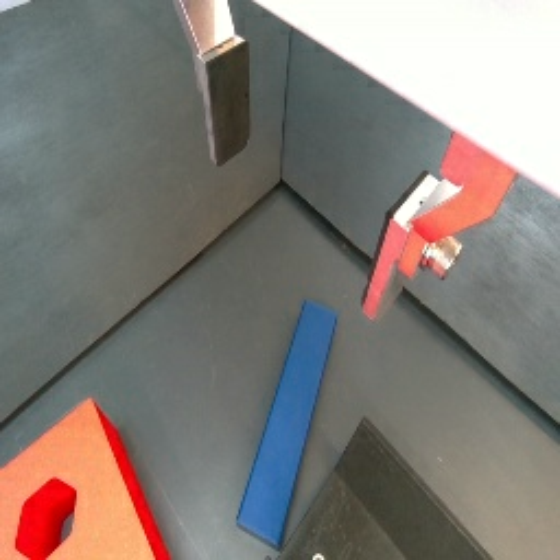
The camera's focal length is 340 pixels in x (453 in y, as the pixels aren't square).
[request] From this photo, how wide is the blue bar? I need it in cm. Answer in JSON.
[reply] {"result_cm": 3}
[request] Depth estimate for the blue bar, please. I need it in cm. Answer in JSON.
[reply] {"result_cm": 24}
